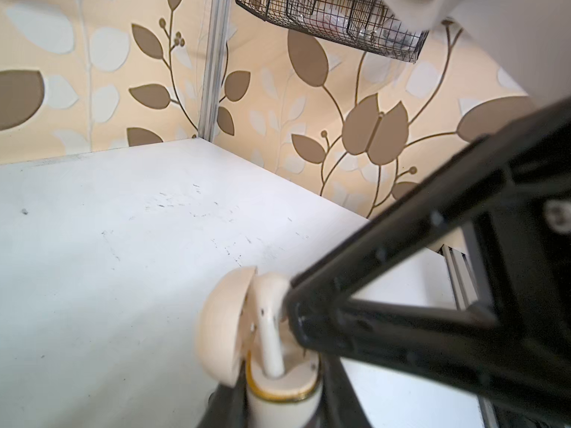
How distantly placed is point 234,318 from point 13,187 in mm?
463

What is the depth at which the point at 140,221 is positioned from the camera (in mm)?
363

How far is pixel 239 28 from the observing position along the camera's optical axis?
2.154 ft

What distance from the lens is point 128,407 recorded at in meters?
0.19

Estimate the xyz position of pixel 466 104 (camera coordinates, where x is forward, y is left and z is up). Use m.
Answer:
(0.507, -0.370, 0.209)

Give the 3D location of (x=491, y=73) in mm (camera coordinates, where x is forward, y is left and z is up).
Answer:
(478, -395, 252)

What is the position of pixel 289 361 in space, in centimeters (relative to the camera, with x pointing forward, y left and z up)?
(7.7, -0.1, -4.2)

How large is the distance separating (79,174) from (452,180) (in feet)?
1.73

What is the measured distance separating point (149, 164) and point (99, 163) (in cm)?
8.4

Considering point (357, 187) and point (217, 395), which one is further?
point (357, 187)

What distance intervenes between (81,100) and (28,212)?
0.25 m

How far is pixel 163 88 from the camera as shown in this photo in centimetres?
60.8

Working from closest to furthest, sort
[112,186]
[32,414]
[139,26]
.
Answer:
[32,414], [112,186], [139,26]

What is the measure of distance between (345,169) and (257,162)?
265 millimetres

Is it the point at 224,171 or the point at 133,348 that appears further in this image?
the point at 224,171

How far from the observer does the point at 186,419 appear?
7.56 inches

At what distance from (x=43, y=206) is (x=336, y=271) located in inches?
16.92

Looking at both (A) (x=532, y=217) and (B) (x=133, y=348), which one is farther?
(B) (x=133, y=348)

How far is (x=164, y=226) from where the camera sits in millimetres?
369

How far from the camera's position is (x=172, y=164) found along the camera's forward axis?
541 millimetres

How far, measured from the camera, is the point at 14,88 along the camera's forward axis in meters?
0.39

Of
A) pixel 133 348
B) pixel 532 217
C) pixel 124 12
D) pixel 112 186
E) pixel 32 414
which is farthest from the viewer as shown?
pixel 124 12

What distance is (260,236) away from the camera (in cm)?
41.6
